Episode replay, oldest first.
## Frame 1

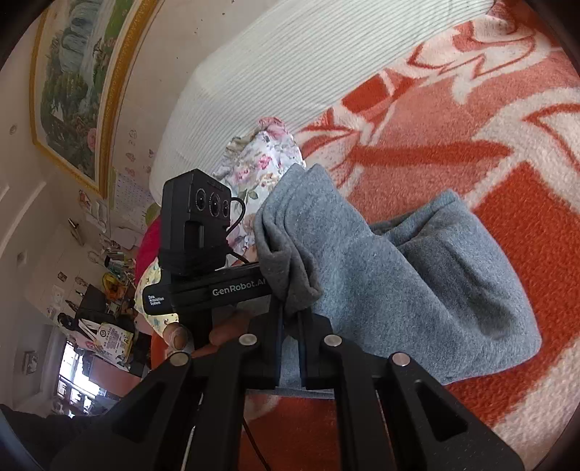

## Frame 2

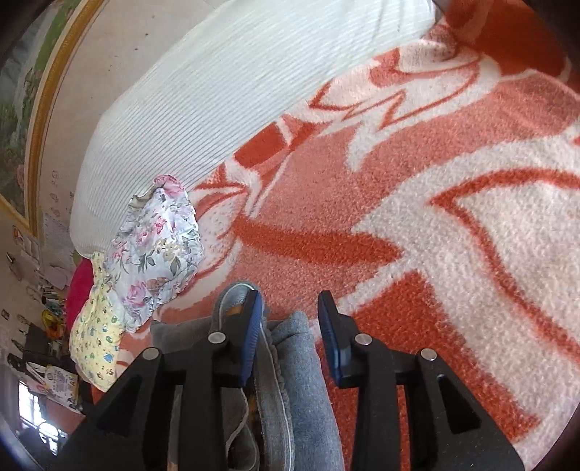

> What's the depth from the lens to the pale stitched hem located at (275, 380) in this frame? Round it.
13 cm
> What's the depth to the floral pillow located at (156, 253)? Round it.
46 cm
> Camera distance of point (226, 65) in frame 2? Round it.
34 cm
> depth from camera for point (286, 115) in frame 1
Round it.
51 cm
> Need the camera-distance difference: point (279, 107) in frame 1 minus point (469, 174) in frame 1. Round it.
32 cm
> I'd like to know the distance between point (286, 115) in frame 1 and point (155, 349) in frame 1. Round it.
95 cm
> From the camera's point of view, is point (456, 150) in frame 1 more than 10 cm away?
yep
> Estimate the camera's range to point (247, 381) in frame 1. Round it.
6 cm
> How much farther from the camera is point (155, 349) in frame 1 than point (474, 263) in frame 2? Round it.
58 cm
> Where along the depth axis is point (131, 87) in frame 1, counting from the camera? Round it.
62 cm
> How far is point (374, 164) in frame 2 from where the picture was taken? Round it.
24 cm
